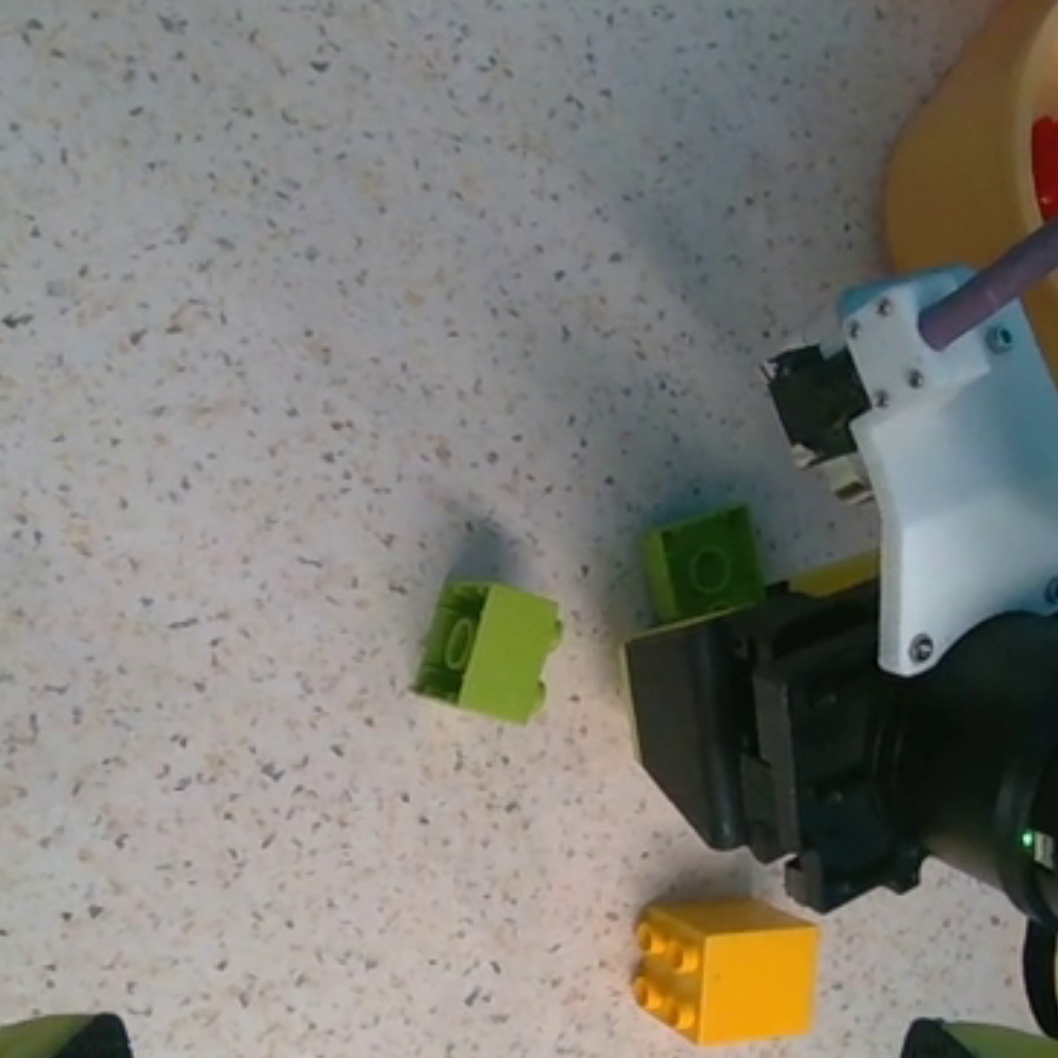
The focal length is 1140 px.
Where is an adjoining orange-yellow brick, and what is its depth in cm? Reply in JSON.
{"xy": [728, 966], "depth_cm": 30.9}
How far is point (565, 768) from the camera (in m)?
0.319
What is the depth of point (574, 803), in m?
0.321
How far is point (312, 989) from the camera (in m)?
0.294
